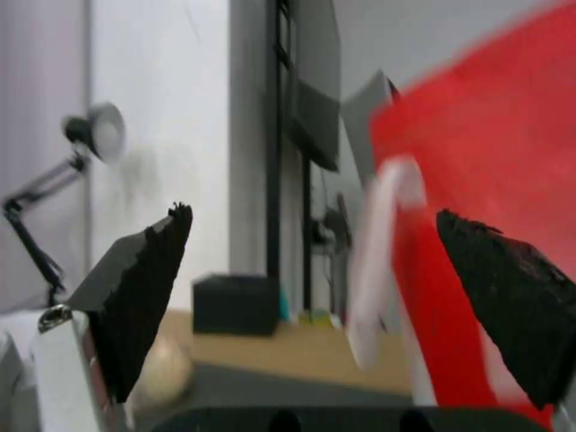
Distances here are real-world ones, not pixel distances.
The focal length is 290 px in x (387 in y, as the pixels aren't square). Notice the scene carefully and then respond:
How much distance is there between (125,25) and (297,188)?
2.976 ft

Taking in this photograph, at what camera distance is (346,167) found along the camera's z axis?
9.401ft

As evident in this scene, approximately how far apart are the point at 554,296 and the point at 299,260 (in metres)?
1.51

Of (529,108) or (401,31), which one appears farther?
(401,31)

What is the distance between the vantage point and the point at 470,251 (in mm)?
100

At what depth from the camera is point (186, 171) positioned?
0.90 metres

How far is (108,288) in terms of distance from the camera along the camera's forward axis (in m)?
0.08

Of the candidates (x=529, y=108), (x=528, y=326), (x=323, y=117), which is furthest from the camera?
(x=323, y=117)

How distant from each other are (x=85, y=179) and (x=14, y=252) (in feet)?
1.21

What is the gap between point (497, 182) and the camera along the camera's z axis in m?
0.14

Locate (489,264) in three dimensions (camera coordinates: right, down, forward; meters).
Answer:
(0.064, 0.012, 0.092)

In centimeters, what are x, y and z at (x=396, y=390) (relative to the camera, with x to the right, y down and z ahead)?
(18.1, 21.9, 48.6)

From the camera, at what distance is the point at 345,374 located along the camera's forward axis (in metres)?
0.53

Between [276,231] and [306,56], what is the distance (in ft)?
1.38

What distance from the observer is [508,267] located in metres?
0.08

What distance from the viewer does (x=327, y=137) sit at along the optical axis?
4.021 feet

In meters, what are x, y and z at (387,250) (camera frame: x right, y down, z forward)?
(0.070, 0.018, 0.205)

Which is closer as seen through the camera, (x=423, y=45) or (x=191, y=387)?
(x=191, y=387)

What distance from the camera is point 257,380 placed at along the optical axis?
0.50m

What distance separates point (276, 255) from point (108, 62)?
74.7 cm

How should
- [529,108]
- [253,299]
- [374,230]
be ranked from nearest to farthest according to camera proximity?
[529,108] → [374,230] → [253,299]

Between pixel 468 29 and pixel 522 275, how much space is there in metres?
3.29

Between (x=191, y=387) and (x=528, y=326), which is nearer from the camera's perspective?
(x=528, y=326)
